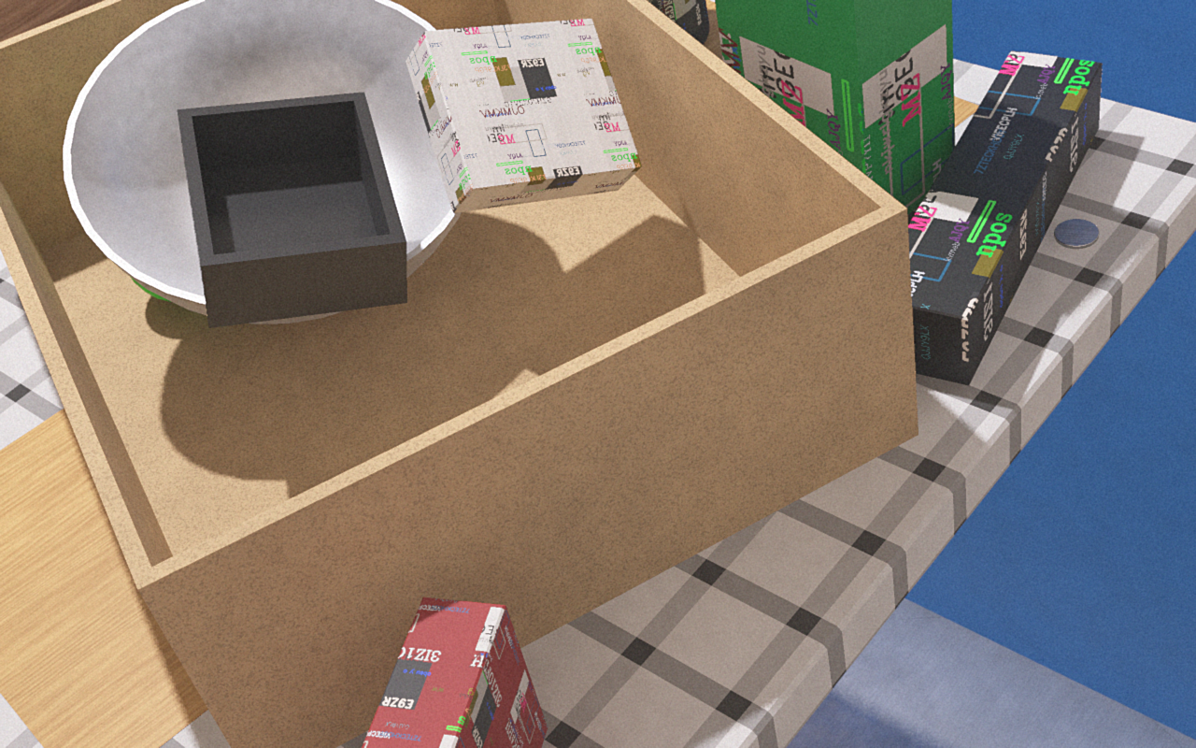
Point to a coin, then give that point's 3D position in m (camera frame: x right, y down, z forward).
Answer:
[1076,234], at (0.221, -0.064, 0.733)

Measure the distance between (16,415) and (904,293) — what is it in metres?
0.436

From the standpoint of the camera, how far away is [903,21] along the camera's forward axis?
0.695 meters

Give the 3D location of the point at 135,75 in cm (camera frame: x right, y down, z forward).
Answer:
(-22.2, -14.3, 76.2)

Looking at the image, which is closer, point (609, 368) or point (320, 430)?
point (609, 368)

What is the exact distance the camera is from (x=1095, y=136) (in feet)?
2.577

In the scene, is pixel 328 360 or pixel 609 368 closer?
pixel 609 368

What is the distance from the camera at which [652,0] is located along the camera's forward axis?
2.794ft

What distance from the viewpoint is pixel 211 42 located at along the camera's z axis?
78.1 centimetres

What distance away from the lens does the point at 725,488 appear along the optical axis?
62.3cm

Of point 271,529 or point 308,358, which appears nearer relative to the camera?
point 271,529

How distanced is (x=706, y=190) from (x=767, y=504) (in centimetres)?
17.0

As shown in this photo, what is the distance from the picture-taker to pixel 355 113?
71.4cm

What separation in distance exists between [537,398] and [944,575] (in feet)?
3.786

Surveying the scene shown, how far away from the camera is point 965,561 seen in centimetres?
158.1

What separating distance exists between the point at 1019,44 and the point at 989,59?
0.031 m

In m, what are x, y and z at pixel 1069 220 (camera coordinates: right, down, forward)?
(0.220, -0.072, 0.741)

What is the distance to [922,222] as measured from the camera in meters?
0.700
